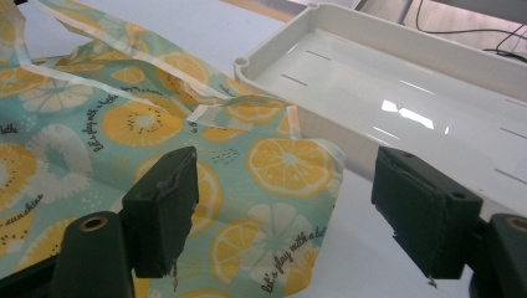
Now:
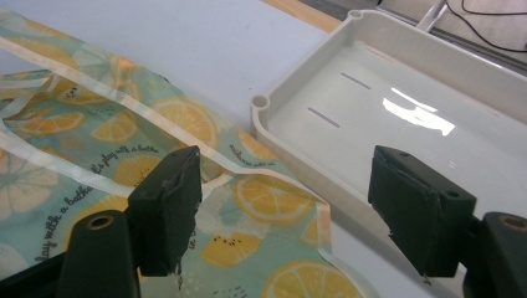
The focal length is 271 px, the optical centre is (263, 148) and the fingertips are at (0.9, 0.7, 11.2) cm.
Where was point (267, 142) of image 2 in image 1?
[249, 86]
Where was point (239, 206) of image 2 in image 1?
[228, 115]
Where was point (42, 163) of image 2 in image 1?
[80, 82]
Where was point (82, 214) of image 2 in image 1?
[113, 109]
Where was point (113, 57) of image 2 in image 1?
[128, 24]
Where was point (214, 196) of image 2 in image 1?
[209, 111]
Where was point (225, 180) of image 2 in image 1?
[217, 105]
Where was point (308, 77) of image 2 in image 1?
[280, 52]
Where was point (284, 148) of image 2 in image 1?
[262, 90]
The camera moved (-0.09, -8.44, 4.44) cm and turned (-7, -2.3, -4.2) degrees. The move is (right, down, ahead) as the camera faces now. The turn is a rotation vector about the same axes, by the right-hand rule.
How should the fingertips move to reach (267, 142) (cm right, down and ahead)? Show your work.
Match in image 1: (249, 86)
Lens distortion: small
With the camera's turn undone = (249, 86) rotated by (7, 2.3, 4.2) degrees = (266, 50)
Parallax in y = 50 - 142 = -92 px
Pixels from centre = 50 - 148 = -98 px
Depth = (focal length × move down - pixels from centre × move ahead) / parallax = (271 × (-8.44) - (-98) × 4.44) / (-92) = (-2287.24 - (-435.12)) / (-92) = -1852.12 / (-92) = 20.1 cm
Right of the camera = (x - centre x) × depth / focal length = (267 - 263) × 20.1 / 271 = 0.3 cm
Down from the camera = (y - centre y) × depth / focal length = (142 - 148) × 20.1 / 271 = -0.4 cm
From the fingertips = (right, down, depth) - fingertips = (0.3, -0.4, 20.1) - (0.9, 0.7, 11.2) = (-0.6, -1.1, 8.9) cm
If I closed now, would that point be between the fingertips? no
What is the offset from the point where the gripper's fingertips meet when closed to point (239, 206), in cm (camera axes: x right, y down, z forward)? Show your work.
Match in image 1: (228, 115)
Lens distortion: small
With the camera's turn undone = (228, 115) rotated by (7, 2.3, 4.2) degrees = (242, 79)
Parallax in y = 79 - 206 = -127 px
Pixels from centre = 79 - 148 = -69 px
Depth = (focal length × move down - pixels from centre × move ahead) / parallax = (271 × (-8.44) - (-69) × 4.44) / (-127) = (-2287.24 - (-306.36)) / (-127) = -1980.88 / (-127) = 15.6 cm
Right of the camera = (x - centre x) × depth / focal length = (239 - 263) × 15.6 / 271 = -1.4 cm
Down from the camera = (y - centre y) × depth / focal length = (206 - 148) × 15.6 / 271 = 3.3 cm
From the fingertips = (right, down, depth) - fingertips = (-1.4, 3.3, 15.6) - (0.9, 0.7, 11.2) = (-2.3, 2.6, 4.4) cm
If I closed now, would that point be between the fingertips? no
